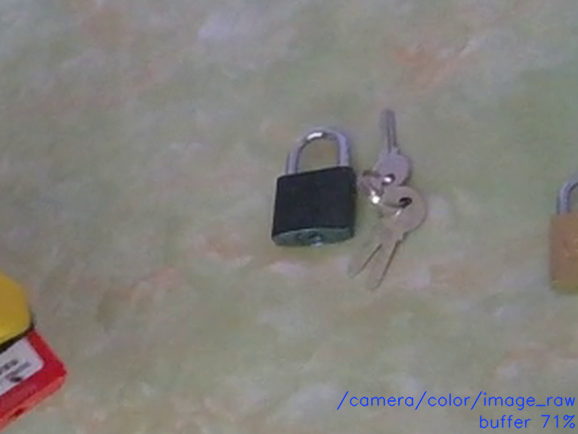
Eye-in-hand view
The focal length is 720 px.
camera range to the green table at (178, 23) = 39 cm
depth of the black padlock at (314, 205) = 28 cm
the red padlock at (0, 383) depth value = 23 cm
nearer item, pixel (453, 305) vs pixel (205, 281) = pixel (453, 305)
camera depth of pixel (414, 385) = 25 cm
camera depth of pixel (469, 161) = 28 cm
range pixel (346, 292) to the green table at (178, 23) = 19 cm
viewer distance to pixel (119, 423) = 28 cm
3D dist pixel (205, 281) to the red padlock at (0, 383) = 10 cm
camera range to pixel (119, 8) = 41 cm
